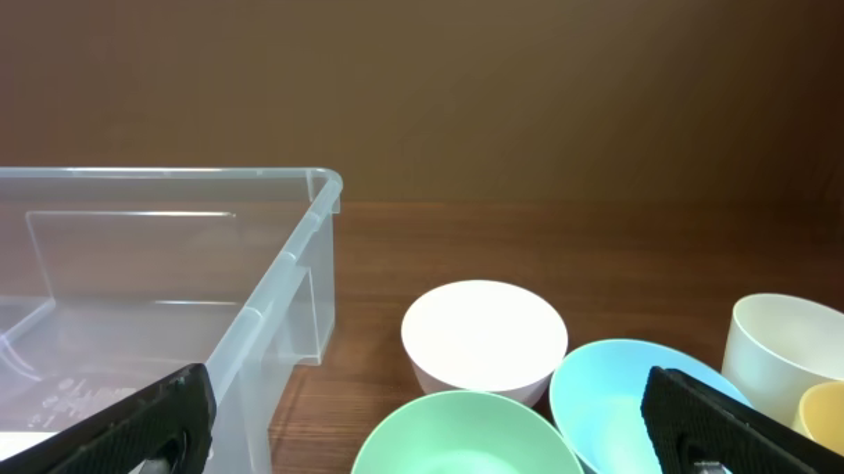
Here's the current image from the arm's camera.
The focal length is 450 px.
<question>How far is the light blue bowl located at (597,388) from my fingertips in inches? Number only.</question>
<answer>10.3</answer>
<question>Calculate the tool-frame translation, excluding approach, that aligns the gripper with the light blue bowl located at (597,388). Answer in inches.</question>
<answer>right by 4.3; down by 6.6</answer>
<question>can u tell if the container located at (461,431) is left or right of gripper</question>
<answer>right</answer>
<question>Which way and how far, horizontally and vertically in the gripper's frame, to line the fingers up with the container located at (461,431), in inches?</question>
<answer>right by 0.5; down by 6.4</answer>
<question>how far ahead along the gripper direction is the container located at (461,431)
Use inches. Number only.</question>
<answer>5.0</answer>
